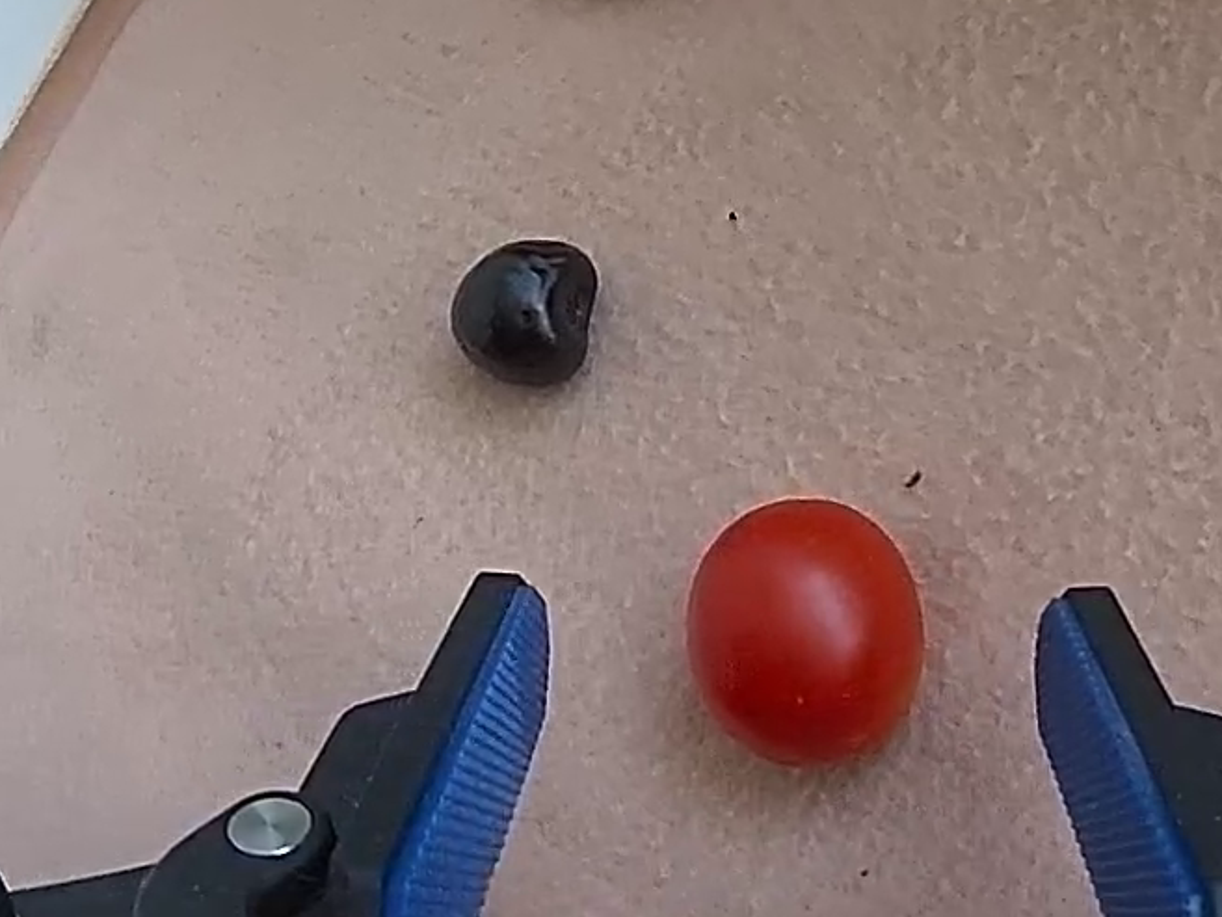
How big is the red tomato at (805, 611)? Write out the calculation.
Real span: about 3.4 cm
Endpoints: (805, 497), (805, 767)
Span in pixels = 767 - 497 = 270 px
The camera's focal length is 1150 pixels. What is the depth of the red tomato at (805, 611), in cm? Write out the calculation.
Distance = focal length * real span / span in pixels = 1150 * 3.4 / 270 = 14.5 cm
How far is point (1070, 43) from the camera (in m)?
0.17
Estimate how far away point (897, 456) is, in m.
0.16
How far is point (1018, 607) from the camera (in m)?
0.14
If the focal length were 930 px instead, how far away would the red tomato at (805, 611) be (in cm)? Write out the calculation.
Distance = focal length * real span / span in pixels = 930 * 3.4 / 270 = 11.7 cm
